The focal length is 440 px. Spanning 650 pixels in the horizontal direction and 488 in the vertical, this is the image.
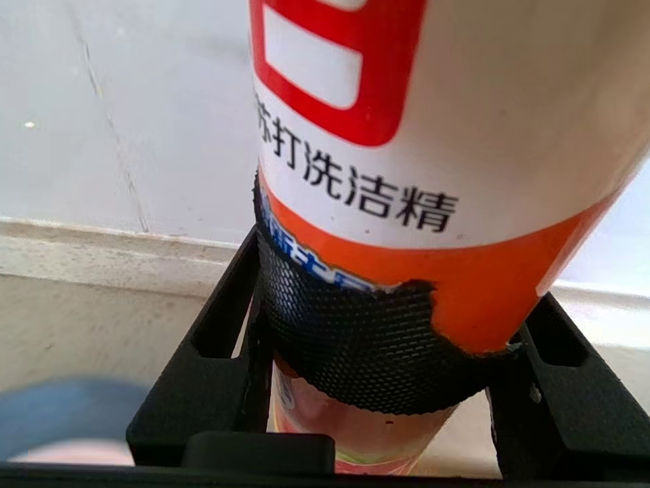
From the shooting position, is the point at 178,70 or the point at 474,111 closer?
the point at 474,111

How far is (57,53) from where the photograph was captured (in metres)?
0.202

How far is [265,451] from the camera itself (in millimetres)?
64

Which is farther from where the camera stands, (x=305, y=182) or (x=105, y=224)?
(x=105, y=224)

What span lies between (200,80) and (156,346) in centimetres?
16.8

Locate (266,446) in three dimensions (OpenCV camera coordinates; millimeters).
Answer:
(-9, 30, 65)

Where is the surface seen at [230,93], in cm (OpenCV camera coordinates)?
(-4.5, -7.2, 21.2)

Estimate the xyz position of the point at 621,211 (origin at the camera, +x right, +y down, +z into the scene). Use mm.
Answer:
(169, -18, 245)

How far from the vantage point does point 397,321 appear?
0.237 feet

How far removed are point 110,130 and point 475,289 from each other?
224 mm

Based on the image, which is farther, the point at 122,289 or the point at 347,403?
the point at 122,289

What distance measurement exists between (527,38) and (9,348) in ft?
1.067

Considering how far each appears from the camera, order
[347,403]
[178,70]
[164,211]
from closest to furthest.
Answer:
1. [347,403]
2. [178,70]
3. [164,211]

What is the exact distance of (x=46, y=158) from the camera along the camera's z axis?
250 millimetres

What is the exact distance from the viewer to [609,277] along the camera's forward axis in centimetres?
28.0

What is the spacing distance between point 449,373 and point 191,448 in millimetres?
48

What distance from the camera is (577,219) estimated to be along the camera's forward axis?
0.197 ft

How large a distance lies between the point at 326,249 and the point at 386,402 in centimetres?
3.9

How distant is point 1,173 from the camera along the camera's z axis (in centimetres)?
25.9

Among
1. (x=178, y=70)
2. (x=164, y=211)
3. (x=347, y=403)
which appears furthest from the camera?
(x=164, y=211)

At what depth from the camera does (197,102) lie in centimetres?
21.6

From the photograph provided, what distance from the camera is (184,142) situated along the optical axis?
0.235m

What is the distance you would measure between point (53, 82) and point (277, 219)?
0.660 ft
